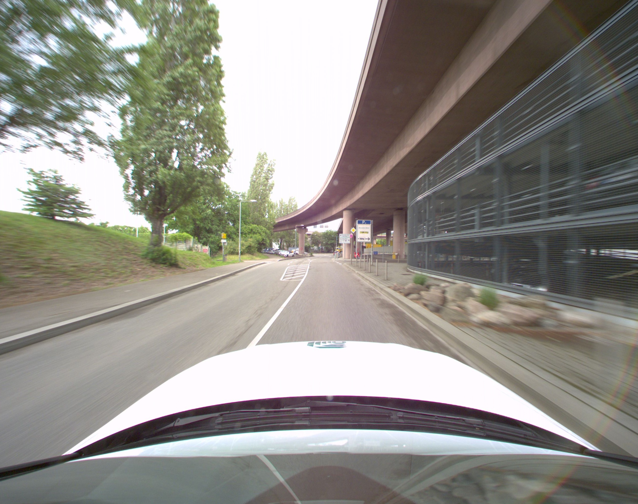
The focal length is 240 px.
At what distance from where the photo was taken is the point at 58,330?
15.1 feet

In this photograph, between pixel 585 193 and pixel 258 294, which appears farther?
pixel 258 294

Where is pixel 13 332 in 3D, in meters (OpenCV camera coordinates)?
(-5.50, 1.43, 4.23)

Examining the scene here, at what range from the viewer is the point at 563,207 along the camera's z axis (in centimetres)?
585

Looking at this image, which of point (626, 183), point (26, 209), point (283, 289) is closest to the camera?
point (626, 183)

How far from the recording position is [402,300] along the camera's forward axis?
262 inches

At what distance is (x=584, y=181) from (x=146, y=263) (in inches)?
807

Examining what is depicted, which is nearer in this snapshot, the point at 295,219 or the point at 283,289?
the point at 283,289

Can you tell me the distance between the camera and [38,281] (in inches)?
345

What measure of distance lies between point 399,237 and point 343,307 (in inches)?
1511

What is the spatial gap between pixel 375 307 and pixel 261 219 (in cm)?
4997

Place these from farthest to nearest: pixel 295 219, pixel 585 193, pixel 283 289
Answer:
pixel 295 219, pixel 283 289, pixel 585 193

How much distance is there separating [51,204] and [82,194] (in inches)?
86.9

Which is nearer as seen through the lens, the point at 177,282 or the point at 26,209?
the point at 177,282

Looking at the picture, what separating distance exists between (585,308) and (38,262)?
59.6 feet

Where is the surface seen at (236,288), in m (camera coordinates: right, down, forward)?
(-3.72, 1.61, 10.19)

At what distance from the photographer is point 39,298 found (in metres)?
7.51

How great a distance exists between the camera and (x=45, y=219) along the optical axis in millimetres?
13695

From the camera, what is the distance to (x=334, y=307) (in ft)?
21.4

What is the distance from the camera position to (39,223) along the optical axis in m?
12.8

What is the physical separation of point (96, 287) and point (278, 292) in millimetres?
7914

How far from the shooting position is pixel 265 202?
54.6 m

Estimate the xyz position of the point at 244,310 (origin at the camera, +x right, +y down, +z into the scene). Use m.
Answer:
(-2.12, 1.57, 6.36)
